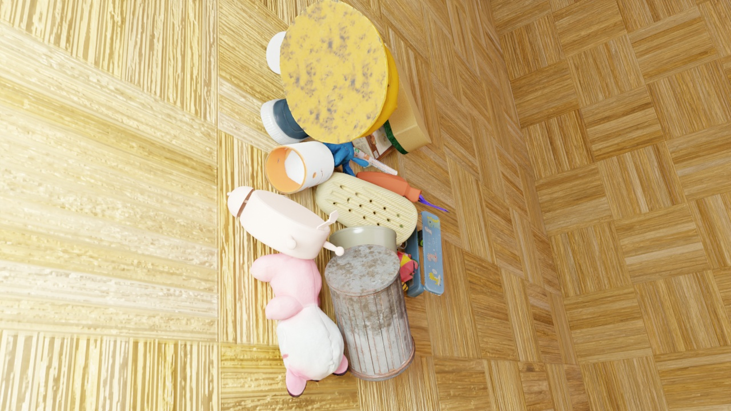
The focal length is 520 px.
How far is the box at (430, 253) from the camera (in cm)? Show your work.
Edges: (423, 211), (427, 291)
Real span parallel to the image plane ≈ 19.2 cm
Span in the image = sqrt((427 - 423)^2 + (291 - 211)^2) = 80 px
Distance = focal length * real span / span in the image = 520 * 19.2 / 80 = 124.8 cm
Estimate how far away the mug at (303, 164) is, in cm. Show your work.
Edges: (264, 167), (334, 167)
Real span parallel to the image plane ≈ 12.2 cm
Span in the image = 334 - 264 = 70 px
Distance = focal length * real span / span in the image = 520 * 12.2 / 70 = 90.6 cm
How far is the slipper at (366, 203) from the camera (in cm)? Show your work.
Edges: (315, 188), (416, 227)
Real span parallel to the image plane ≈ 22.1 cm
Span in the image = sqrt((416 - 315)^2 + (227 - 188)^2) = 108 px
Distance = focal length * real span / span in the image = 520 * 22.1 / 108 = 106.4 cm
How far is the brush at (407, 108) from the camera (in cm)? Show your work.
Edges: (395, 59), (424, 146)
Real span parallel to the image plane ≈ 23.0 cm
Span in the image = sqrt((424 - 395)^2 + (146 - 59)^2) = 92 px
Distance = focal length * real span / span in the image = 520 * 23.0 / 92 = 130.0 cm
